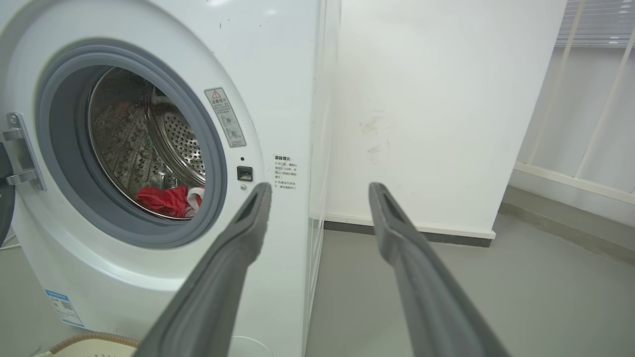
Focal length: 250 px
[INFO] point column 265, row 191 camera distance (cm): 10.4
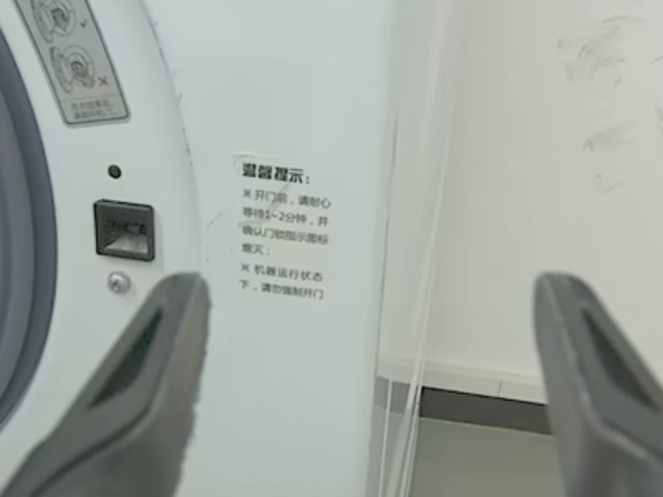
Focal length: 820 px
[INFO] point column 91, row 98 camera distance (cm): 29.3
